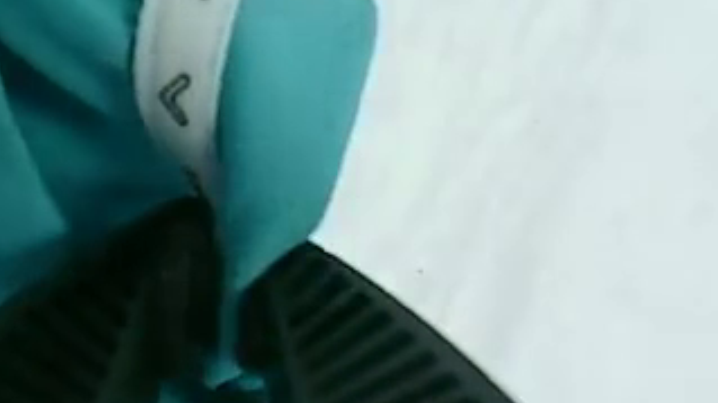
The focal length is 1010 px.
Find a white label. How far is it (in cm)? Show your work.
Location: (187, 48)
Opposite edges: (133, 51), (224, 64)
Size in the image = √((224 − 133)² + (64 − 51)²) = 92 px
Physical size ≈ 1.1 cm
Distance from the camera = focal length × physical size / size in the image = 1010 × 1.1 / 92 = 12.1 cm
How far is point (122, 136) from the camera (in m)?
0.130
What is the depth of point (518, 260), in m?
0.162
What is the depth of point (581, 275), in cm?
16.4
